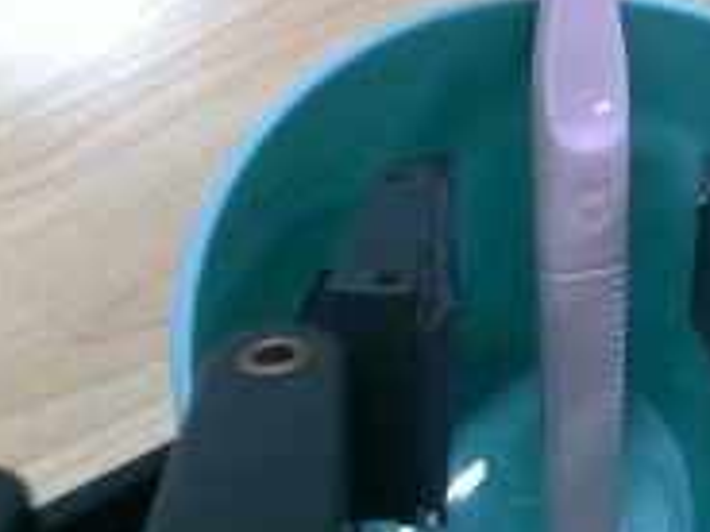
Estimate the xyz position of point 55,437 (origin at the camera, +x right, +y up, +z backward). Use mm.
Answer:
(-59, -35, -186)

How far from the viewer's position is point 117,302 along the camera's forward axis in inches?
7.85

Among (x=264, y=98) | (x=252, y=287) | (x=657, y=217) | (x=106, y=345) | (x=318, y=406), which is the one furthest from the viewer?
(x=264, y=98)

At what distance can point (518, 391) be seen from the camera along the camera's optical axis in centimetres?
17.2

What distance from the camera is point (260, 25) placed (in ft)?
0.774

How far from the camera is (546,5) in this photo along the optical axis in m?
0.095

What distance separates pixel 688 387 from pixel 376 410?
0.097 m

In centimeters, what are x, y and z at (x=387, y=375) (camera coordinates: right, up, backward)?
(0.3, -1.0, -7.8)

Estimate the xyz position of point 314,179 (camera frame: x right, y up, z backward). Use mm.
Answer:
(-4, 10, -102)

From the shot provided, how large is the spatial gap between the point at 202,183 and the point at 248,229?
0.124 m

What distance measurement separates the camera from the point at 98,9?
24.1 cm

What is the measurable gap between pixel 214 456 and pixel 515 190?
2.88 inches

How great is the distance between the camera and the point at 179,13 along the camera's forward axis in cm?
23.9

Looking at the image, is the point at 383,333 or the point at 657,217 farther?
the point at 657,217

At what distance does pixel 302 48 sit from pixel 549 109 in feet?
0.470

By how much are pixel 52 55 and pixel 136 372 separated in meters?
0.094

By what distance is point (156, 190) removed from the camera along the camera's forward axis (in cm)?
21.3

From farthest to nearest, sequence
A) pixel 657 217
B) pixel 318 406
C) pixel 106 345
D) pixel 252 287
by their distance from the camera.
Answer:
pixel 106 345 → pixel 657 217 → pixel 252 287 → pixel 318 406

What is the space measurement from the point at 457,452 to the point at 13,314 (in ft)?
0.333

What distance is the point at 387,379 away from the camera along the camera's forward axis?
7.8 cm

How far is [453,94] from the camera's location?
11.0 centimetres

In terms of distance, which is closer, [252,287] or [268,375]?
[268,375]

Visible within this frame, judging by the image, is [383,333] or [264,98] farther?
[264,98]
